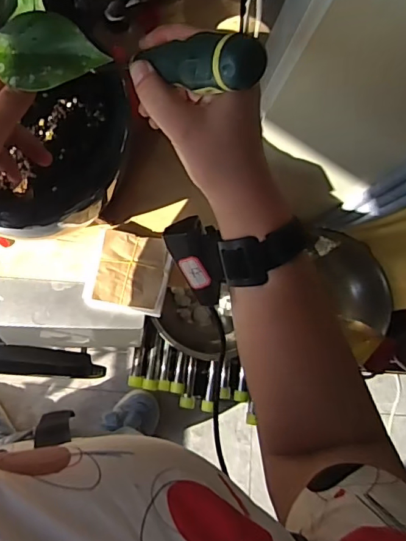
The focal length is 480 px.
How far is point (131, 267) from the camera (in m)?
0.567
